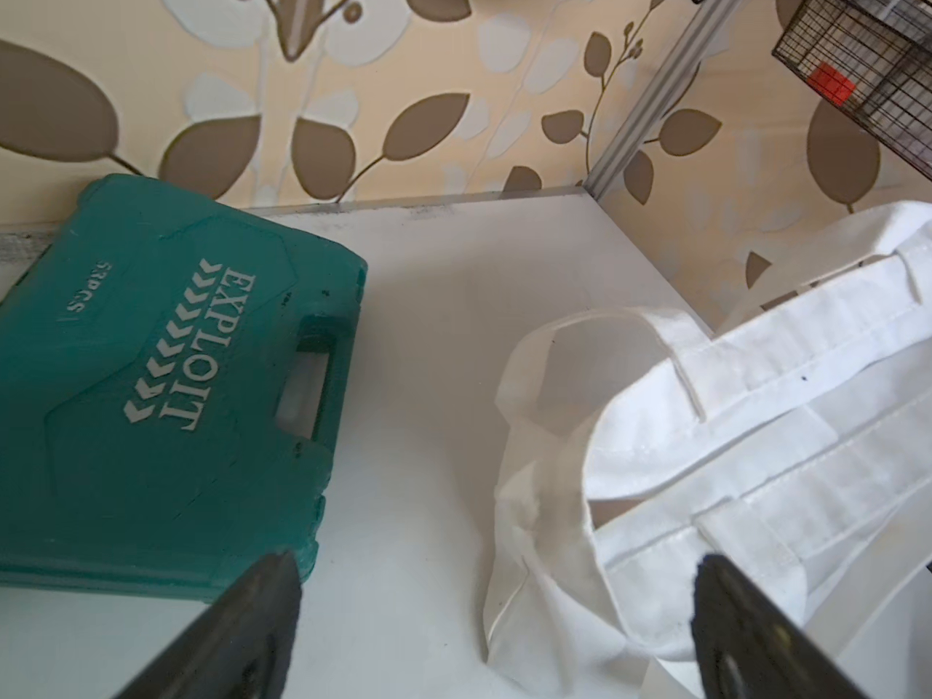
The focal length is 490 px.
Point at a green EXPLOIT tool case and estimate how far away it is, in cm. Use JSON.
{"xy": [87, 457], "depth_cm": 23.1}
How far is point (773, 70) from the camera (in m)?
0.69
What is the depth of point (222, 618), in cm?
7.4
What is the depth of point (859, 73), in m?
0.56
